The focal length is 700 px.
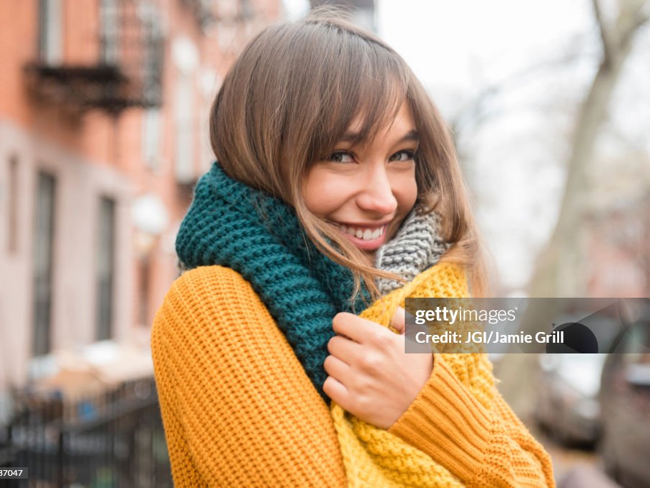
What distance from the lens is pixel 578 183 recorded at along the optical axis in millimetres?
6932

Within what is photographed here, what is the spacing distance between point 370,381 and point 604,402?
8.43 meters

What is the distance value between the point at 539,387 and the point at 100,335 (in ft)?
27.8

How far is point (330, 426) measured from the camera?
1439mm

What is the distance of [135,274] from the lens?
12047mm

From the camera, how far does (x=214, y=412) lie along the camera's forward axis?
143cm

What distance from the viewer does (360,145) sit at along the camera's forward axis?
1644mm

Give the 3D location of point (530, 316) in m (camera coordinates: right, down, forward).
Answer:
(1.39, 0.49, 4.72)

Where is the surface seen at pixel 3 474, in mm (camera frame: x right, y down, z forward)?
(-1483, 1065, 3240)

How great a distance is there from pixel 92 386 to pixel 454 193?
6.88 metres

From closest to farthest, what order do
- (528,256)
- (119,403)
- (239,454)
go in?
(239,454) < (119,403) < (528,256)

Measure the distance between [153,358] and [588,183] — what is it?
6225 mm

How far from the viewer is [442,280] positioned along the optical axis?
1636 millimetres

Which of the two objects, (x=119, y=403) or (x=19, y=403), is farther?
(x=19, y=403)

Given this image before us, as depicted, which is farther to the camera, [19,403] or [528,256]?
[528,256]

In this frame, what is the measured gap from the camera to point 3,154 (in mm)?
7369

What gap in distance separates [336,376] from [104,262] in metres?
9.94

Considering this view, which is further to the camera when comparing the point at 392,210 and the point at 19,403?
the point at 19,403

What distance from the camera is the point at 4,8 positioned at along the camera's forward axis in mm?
7404

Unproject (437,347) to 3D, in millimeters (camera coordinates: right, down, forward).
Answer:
(258, 237, 1601)

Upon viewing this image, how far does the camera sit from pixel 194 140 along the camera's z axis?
48.6 feet

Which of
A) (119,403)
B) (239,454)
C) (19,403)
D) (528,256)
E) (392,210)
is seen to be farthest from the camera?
(528,256)

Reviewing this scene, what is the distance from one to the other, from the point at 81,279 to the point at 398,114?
27.9 ft
